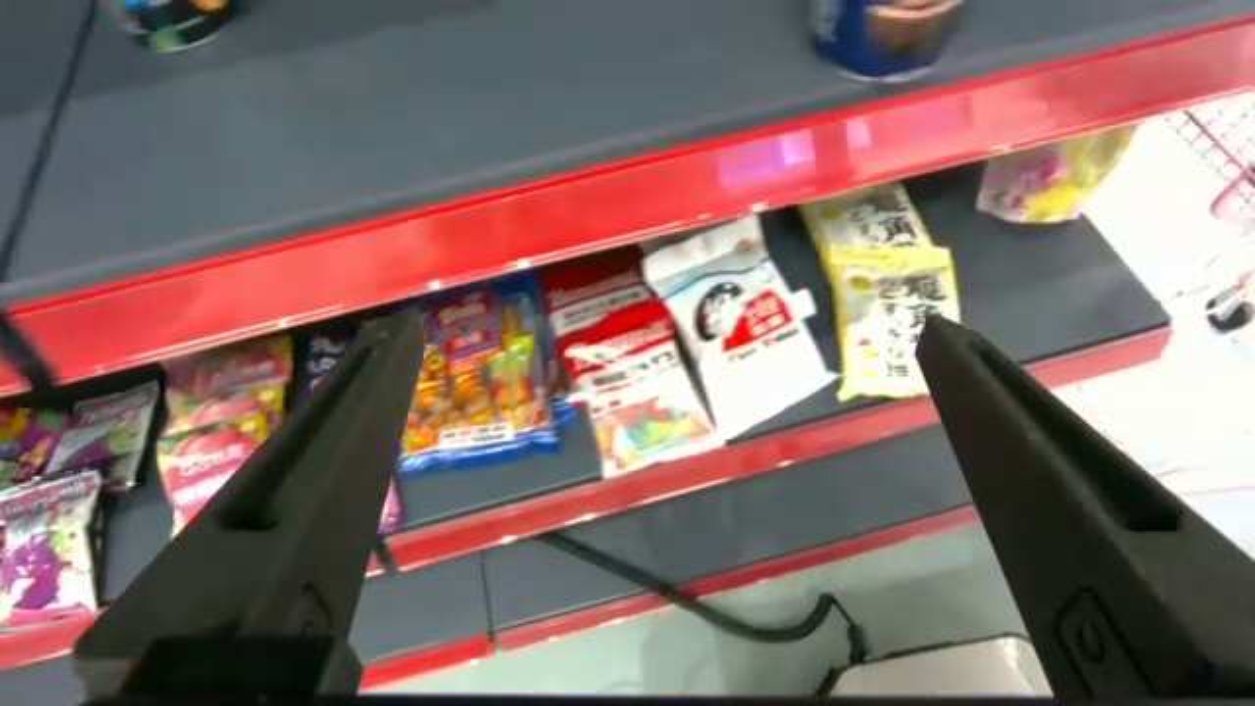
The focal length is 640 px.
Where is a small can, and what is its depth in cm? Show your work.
Pixel: (883, 38)
Opposite edges: (812, 41), (946, 41)
Size in pixels = 946 - 812 = 134 px
Physical size ≈ 5.9 cm
Depth = focal length * physical size / size in pixels = 640 * 5.9 / 134 = 28.2 cm
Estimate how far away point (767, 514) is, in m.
0.99
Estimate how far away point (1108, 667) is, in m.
0.08
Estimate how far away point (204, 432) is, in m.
0.66
